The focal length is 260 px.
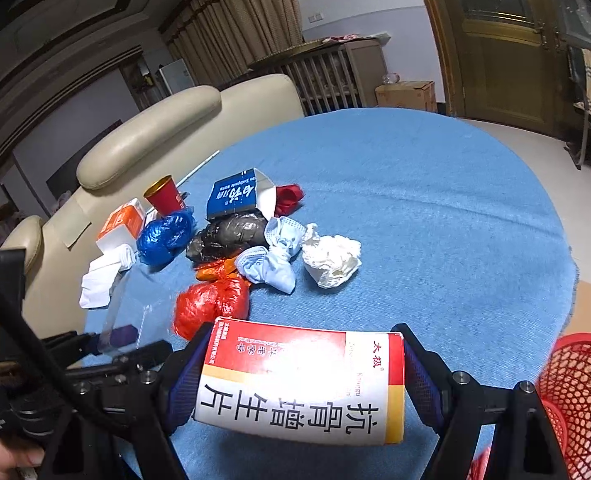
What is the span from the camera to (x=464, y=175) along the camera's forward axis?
28.7 centimetres

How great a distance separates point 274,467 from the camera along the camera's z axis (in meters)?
0.12

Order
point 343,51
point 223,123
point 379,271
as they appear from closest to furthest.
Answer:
point 379,271
point 223,123
point 343,51

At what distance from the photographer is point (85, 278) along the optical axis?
0.39m

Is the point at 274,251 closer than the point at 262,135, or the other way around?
the point at 274,251

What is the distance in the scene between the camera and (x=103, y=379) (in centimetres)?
9.5

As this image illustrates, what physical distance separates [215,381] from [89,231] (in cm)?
73.1

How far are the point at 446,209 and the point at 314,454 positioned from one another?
0.891 ft

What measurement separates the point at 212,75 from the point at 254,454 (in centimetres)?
445.1

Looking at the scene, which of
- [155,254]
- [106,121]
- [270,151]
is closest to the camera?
[155,254]

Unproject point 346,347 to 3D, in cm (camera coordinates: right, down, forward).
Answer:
(1.9, 4.1, 8.9)

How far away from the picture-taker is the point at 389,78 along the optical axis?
75.29 inches

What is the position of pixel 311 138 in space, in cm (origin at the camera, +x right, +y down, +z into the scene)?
(3.7, -23.6, 55.9)

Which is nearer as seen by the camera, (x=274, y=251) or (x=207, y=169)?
(x=274, y=251)

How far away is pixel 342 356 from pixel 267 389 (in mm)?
30

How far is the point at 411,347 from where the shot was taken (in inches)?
3.37

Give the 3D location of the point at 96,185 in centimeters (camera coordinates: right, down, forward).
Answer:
(-54.5, -15.8, 53.1)

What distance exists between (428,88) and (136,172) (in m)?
2.21

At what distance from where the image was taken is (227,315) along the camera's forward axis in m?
0.21

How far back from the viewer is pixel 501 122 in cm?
160.2

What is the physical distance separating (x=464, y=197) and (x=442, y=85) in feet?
7.76

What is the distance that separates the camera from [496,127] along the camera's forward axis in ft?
5.20

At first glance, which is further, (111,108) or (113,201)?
(111,108)
